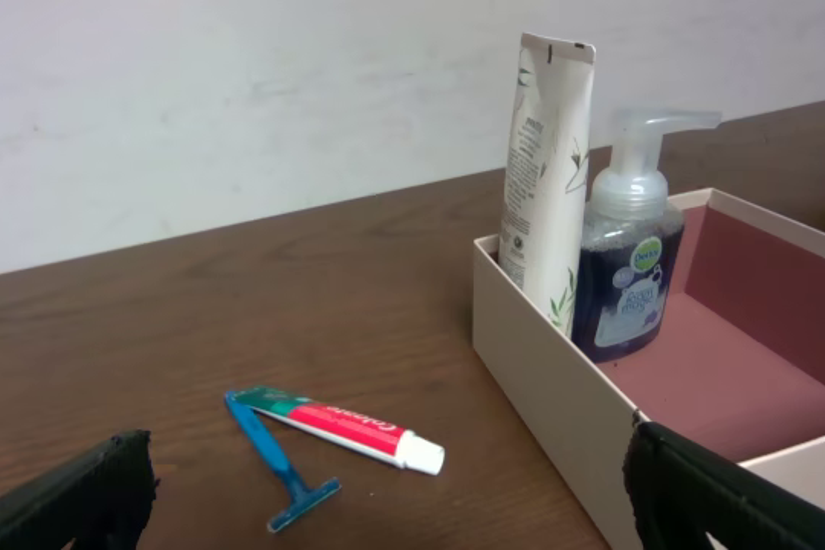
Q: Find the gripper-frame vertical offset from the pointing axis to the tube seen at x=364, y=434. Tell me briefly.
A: It's 14.0cm down in the gripper's frame.
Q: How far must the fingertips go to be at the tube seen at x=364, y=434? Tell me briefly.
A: My estimate: 20.5cm.
